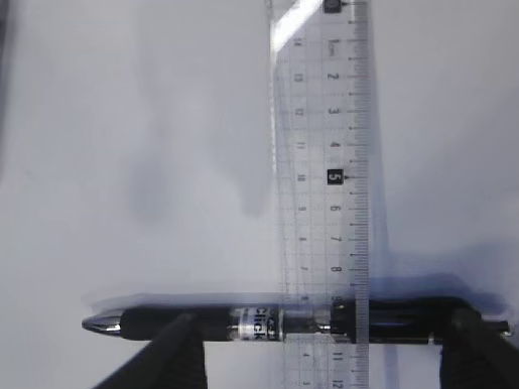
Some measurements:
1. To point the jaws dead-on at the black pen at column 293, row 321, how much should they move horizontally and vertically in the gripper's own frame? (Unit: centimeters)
The gripper should go 0.8 centimeters to the left and 2.9 centimeters down.
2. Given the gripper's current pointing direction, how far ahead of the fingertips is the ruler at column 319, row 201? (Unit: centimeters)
Still 4.7 centimeters.
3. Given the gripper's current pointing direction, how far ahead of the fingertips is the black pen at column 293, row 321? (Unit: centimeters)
About 4.2 centimeters.
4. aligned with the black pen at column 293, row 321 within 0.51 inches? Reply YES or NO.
NO
